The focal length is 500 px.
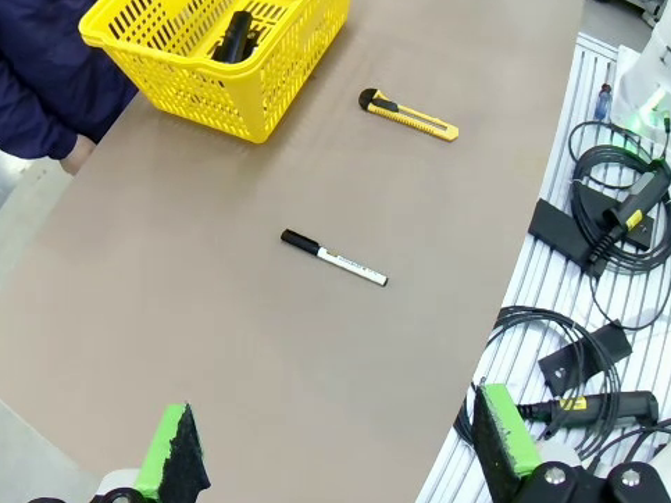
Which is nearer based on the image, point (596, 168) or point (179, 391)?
point (179, 391)

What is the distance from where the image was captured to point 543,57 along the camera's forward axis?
2.334ft

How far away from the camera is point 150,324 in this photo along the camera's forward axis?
1.872ft

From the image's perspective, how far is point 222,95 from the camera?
1.801ft

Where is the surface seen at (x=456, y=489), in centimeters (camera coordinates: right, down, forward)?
(16.7, 32.0, 61.7)

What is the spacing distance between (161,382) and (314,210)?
27.7cm

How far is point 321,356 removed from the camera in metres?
0.552

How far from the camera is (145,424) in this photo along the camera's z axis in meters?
0.525

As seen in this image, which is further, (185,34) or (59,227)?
(185,34)

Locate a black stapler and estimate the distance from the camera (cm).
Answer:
[235, 38], 67.6 cm

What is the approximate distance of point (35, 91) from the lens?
0.761 m

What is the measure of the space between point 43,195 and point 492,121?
1.655 metres

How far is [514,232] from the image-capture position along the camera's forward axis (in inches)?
23.65

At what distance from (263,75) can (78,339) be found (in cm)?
39.1

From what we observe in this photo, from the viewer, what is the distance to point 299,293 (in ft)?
1.900

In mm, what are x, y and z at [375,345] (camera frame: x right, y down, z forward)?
(46, 104, 554)

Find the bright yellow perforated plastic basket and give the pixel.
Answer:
(277, 68)

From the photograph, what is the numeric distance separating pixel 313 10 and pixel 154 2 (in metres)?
0.227

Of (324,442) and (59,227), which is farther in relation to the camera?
(59,227)
